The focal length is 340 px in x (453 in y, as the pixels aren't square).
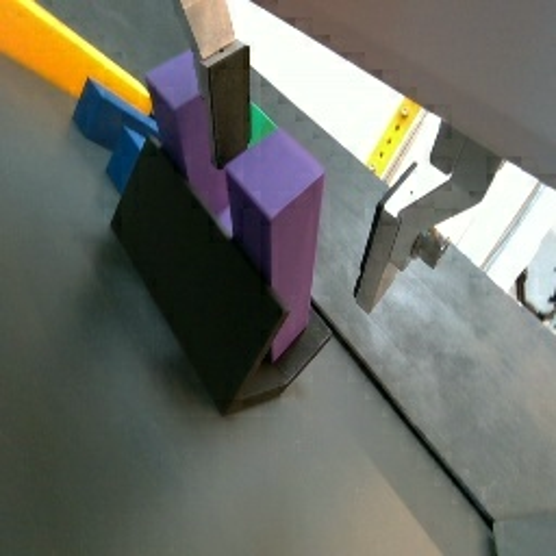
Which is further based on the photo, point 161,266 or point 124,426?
point 161,266

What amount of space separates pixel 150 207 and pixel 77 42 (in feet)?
0.714

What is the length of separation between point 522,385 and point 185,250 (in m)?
0.366

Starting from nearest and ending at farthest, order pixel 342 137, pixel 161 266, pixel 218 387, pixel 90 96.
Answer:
1. pixel 218 387
2. pixel 161 266
3. pixel 90 96
4. pixel 342 137

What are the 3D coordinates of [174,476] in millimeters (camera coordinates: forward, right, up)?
(118, -34, -51)

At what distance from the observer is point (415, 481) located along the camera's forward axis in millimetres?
255

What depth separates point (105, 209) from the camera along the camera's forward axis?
0.218 m

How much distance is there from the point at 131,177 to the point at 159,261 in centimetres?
4.8

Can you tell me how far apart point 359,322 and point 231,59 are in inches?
11.25

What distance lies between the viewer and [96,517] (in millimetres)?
92

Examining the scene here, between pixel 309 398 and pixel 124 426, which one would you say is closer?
pixel 124 426

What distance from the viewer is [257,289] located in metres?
0.153

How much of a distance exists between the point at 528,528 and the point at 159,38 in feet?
2.005

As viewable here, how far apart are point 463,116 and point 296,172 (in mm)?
78

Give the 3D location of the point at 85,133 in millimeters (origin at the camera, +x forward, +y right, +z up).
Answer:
(281, -155, 92)

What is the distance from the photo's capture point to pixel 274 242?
5.49 inches

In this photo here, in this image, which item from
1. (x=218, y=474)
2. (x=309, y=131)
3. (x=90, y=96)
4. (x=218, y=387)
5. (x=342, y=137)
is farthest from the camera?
(x=342, y=137)

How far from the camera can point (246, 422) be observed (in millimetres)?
166

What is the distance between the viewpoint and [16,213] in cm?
15.6

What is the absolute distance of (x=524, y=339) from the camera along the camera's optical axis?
0.376m

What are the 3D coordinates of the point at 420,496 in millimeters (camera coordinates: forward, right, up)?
(242, 107, -116)

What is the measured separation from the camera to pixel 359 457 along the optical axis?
0.220 meters

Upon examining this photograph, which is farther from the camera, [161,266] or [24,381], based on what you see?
[161,266]
